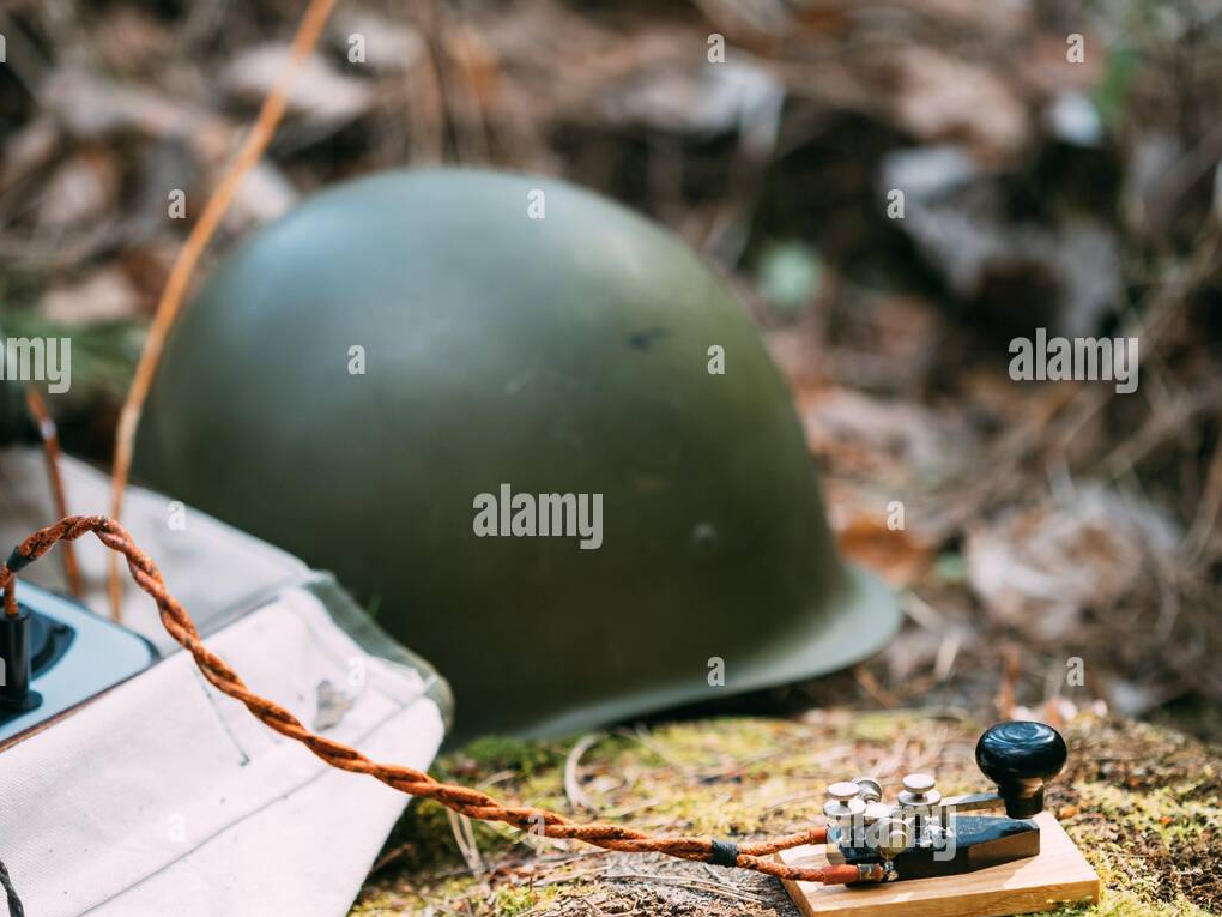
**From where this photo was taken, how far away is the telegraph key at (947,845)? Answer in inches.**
25.9 inches.

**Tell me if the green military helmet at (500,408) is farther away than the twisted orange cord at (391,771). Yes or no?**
Yes.

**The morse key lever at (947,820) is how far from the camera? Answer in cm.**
66.5 centimeters.

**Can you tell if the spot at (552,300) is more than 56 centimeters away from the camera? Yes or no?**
Yes.

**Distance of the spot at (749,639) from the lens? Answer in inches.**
36.2 inches.

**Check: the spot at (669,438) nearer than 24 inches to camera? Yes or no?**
No.

